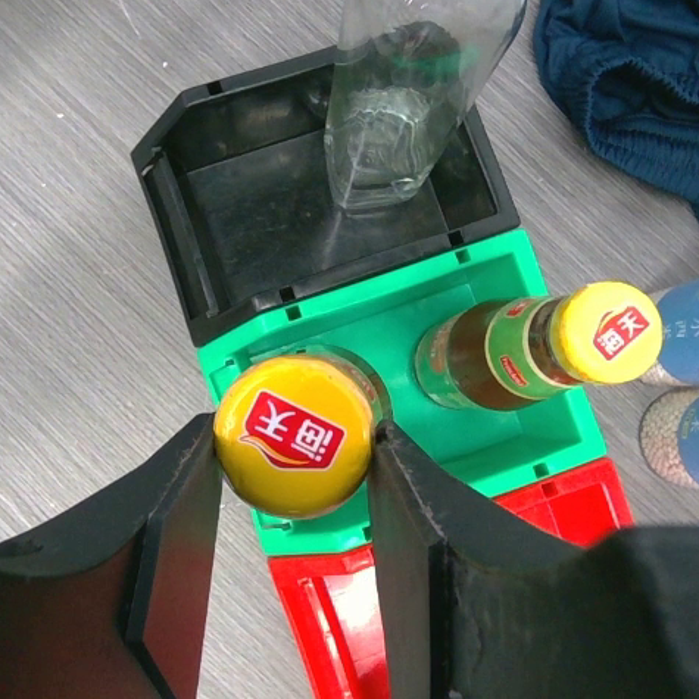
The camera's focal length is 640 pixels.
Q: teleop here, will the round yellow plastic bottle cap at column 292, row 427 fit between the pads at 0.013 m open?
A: no
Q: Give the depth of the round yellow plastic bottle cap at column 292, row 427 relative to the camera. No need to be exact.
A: 13 cm
